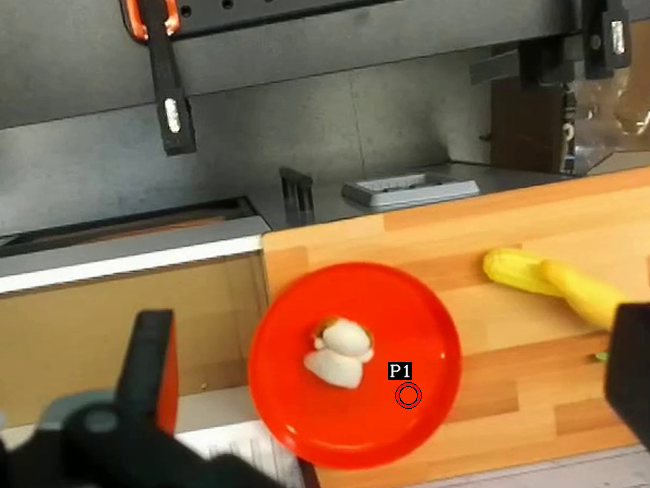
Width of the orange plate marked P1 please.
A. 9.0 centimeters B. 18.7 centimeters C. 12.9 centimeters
B
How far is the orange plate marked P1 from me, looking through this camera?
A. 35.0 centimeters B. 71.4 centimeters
B
